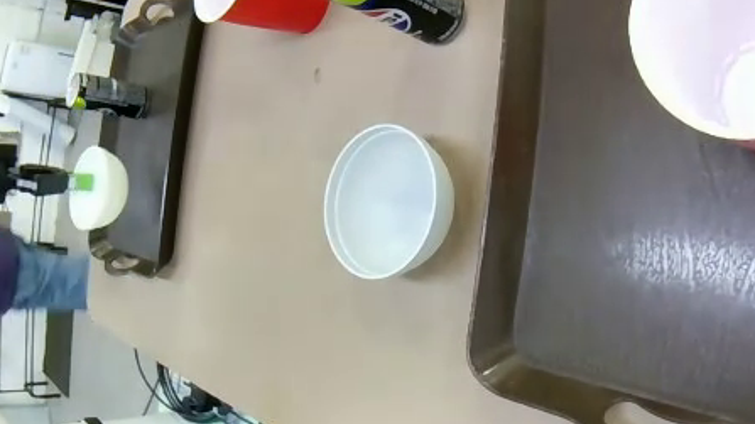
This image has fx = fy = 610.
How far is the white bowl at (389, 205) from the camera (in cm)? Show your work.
Real size ≈ 11.2 cm
Edges: (389, 125), (389, 276)
Size in the image = 276 - 125 = 151 px
Distance = focal length · real size / size in the image = 610 · 11.2 / 151 = 45.2 cm
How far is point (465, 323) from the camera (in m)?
0.437
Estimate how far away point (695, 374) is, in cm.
30.8
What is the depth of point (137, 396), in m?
3.144
